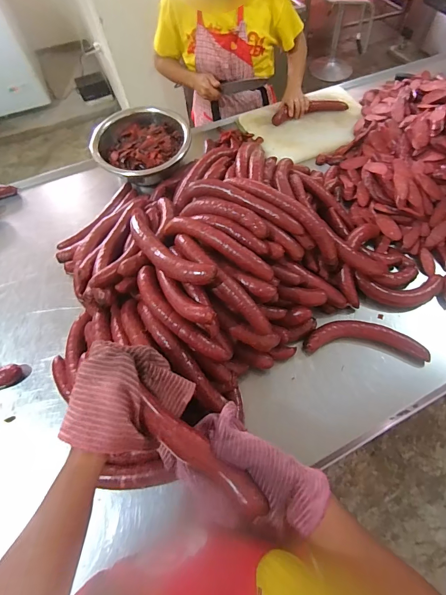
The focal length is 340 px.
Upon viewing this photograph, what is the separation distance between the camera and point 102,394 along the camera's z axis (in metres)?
0.51

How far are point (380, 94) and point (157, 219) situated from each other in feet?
3.21

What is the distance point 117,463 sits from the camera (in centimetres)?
69.0

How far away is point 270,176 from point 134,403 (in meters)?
0.59

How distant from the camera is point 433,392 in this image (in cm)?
71.5

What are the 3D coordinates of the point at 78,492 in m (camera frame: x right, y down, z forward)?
(-0.176, 0.239, 0.471)

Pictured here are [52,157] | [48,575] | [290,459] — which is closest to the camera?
[48,575]

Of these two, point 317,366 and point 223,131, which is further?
point 223,131

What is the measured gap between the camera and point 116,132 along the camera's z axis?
1090 mm

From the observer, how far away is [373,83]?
3.977 feet

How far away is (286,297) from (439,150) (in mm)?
604

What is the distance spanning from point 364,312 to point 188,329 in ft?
1.46

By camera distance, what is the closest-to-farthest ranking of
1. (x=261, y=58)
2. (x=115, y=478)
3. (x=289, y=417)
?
(x=115, y=478)
(x=289, y=417)
(x=261, y=58)

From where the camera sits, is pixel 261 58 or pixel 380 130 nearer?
pixel 380 130

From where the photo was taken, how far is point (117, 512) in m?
0.69

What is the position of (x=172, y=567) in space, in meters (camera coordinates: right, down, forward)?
(-0.052, 0.295, 0.414)

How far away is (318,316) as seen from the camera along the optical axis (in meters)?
0.82

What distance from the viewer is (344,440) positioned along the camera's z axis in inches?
28.72

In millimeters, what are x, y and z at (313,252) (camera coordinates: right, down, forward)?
(218, -112, 784)

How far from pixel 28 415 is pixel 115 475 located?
25.9 centimetres

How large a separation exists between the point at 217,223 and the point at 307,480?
0.48 meters

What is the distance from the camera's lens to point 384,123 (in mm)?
964

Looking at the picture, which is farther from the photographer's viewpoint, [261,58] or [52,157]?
[52,157]
